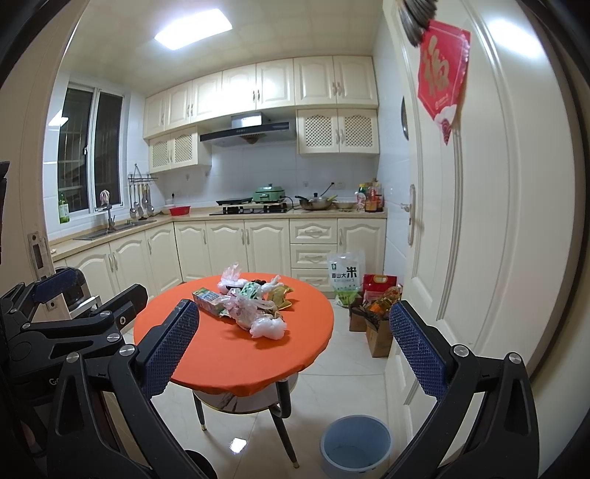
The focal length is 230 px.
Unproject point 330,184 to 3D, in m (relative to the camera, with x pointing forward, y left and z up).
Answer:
(2.358, -0.397, 0.555)

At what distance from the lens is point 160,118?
83.72 inches

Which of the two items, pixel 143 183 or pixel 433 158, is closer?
pixel 433 158

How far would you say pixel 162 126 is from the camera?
2.140m

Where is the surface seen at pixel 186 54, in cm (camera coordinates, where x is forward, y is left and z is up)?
(156.4, 108.9, 185.9)

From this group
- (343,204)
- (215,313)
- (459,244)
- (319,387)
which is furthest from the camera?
(343,204)

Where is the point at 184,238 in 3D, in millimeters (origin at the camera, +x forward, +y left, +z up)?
(2142, 1105, -21)

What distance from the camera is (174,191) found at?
2.646 meters

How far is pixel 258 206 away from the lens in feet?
7.099

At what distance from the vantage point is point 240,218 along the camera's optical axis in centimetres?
201.3

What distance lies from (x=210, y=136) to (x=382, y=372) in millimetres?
2390

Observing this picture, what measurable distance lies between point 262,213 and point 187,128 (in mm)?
1395

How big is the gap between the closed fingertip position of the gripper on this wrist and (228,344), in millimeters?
407

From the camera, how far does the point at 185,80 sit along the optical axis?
2.015 m

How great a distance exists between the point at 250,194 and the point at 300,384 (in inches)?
78.90

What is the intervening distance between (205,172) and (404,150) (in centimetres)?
219.8

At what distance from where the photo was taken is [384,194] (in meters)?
1.859

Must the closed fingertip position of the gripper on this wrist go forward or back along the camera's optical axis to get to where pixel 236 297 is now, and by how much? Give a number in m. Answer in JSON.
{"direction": "forward", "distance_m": 0.390}

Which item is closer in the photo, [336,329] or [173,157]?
[336,329]

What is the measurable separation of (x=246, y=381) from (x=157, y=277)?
1.936 meters

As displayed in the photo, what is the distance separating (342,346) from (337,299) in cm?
58.9

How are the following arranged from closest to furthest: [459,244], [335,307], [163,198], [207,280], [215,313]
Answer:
[459,244], [215,313], [207,280], [335,307], [163,198]

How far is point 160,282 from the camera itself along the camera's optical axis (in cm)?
190.2

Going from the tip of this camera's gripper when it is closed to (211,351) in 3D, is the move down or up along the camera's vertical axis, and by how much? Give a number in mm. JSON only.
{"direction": "down", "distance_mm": 211}

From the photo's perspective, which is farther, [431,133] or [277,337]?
[431,133]

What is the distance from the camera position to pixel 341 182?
91.75 inches

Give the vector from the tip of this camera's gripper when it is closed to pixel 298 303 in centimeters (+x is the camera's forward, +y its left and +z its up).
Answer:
(51.0, -1.5, -15.6)
